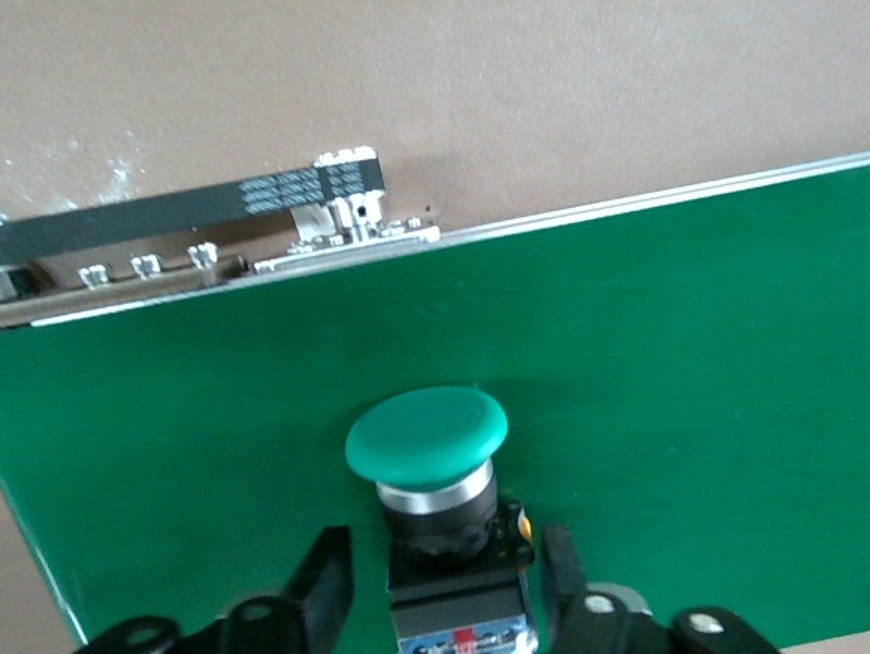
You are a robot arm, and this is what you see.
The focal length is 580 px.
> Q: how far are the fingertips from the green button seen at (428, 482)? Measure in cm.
About 4.2 cm
